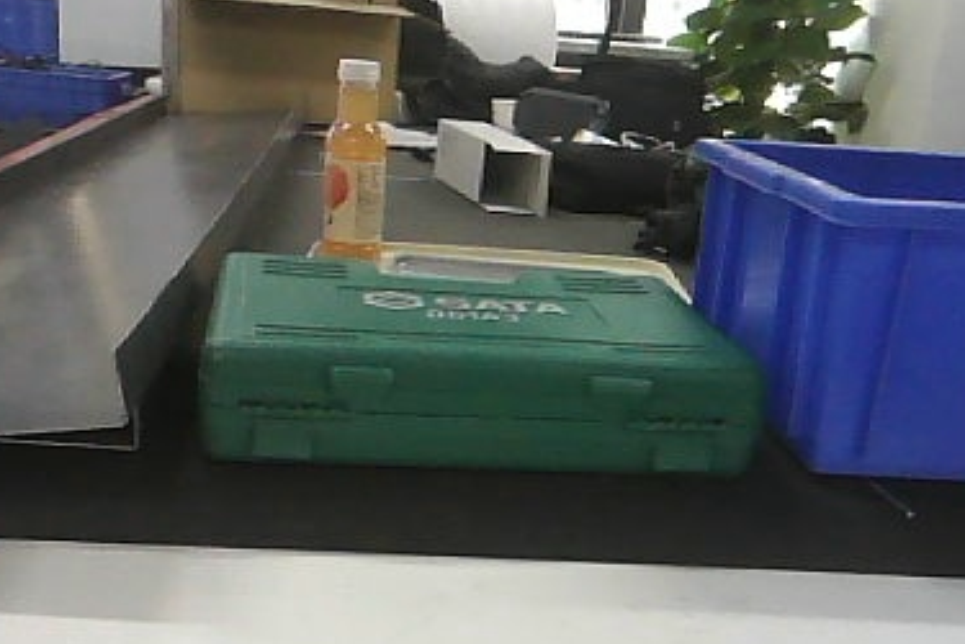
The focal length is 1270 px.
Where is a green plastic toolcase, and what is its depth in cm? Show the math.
Pixel: (335, 361)
Endpoints: (204, 355), (757, 375)
Apparent size = sqrt((757 - 204)**2 + (375 - 355)**2) = 553 px
Real size ~ 33.2 cm
Distance from the camera = focal length * real size / apparent size = 1270 * 33.2 / 553 = 76.2 cm
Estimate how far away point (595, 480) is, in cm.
78.7
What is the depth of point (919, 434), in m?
0.799
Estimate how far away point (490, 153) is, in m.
1.778
